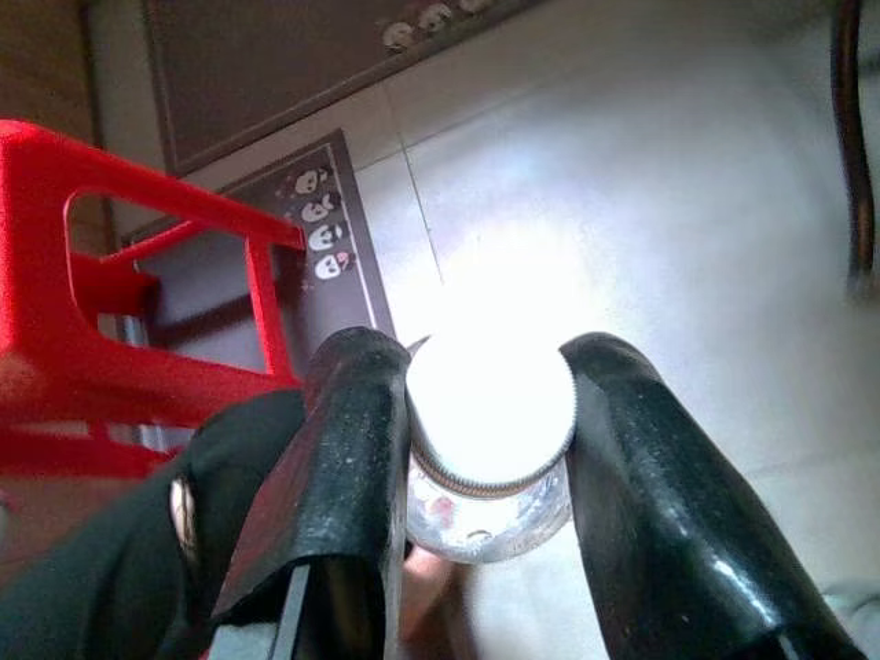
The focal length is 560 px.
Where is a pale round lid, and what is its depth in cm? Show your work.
Pixel: (490, 395)
Edge pixels: (491, 336), (491, 494)
Span in pixels = 494 - 336 = 158 px
True span ≈ 2.4 cm
Depth = focal length * true span / span in pixels = 560 * 2.4 / 158 = 8.5 cm
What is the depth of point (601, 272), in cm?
77.3
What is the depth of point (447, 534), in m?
0.105
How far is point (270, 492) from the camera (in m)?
0.065
